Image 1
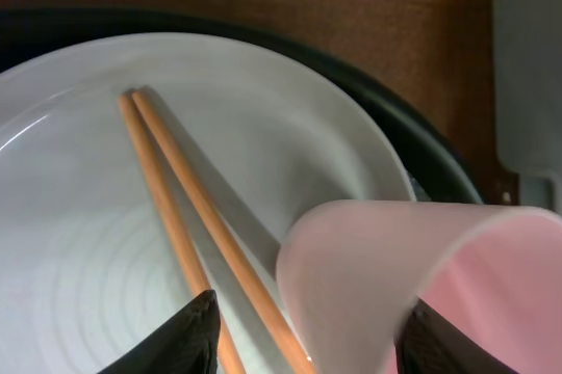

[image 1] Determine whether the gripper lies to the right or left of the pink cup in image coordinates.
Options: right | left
left
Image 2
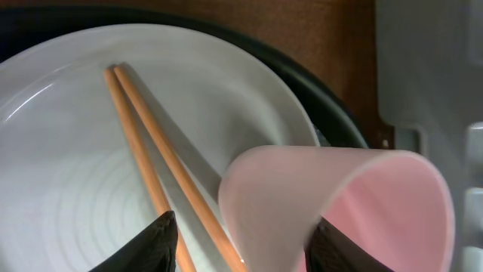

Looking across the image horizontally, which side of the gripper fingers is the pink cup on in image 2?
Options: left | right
right
